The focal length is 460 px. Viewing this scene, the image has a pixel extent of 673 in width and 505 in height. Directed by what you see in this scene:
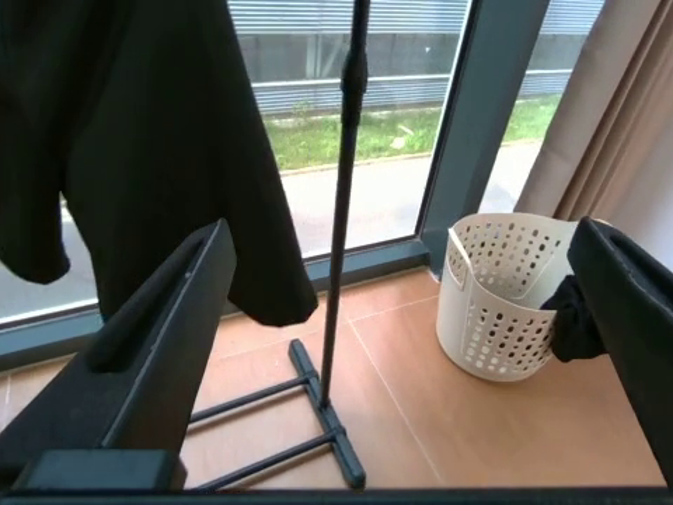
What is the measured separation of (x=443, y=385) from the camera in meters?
1.222

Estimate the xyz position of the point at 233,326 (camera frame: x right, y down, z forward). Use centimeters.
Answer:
(-29.2, 21.1, 134.1)

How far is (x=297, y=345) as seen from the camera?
4.112 feet

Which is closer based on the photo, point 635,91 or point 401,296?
point 635,91

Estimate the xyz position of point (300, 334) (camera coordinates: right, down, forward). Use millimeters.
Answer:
(-100, 236, 1331)

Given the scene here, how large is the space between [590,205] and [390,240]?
0.639 m

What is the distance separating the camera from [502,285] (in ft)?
4.507

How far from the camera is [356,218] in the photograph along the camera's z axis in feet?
4.916

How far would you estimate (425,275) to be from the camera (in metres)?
1.551

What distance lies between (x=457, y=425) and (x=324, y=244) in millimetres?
684

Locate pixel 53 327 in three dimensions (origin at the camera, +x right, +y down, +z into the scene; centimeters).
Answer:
(-73.8, 19.7, 125.5)

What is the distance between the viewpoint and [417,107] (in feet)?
4.306

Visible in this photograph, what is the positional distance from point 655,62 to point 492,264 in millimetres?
653

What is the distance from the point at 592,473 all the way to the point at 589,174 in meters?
0.768

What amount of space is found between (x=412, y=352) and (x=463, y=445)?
290 mm

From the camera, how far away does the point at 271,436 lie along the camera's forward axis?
1099 mm

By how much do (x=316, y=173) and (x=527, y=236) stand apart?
2.080ft

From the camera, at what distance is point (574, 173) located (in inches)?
47.60

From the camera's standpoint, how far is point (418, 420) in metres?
1.144
